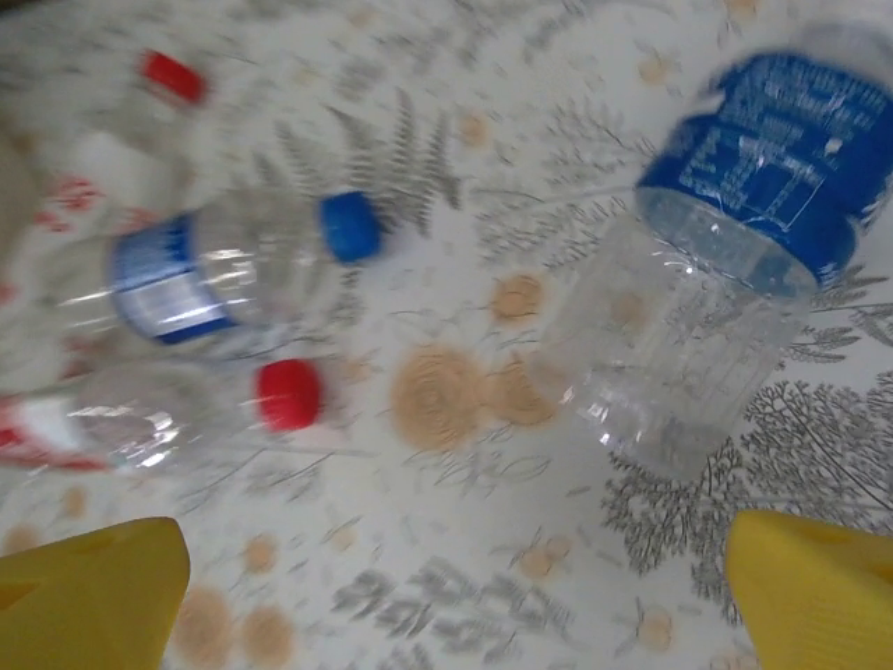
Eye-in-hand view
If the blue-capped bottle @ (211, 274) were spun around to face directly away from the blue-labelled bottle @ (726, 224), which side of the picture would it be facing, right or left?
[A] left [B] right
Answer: A
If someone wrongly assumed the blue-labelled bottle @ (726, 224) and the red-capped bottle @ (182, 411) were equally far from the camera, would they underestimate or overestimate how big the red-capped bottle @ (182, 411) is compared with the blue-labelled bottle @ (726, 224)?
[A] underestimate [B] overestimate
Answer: A
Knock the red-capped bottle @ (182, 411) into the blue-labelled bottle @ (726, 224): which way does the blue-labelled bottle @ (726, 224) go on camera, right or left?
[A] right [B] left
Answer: A
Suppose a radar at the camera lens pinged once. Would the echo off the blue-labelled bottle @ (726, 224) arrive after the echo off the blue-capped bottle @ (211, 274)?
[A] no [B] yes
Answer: A
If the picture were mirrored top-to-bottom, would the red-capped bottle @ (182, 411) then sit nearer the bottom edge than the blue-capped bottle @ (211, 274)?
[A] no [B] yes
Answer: A
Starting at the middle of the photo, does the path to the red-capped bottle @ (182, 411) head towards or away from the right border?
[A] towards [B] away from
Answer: B
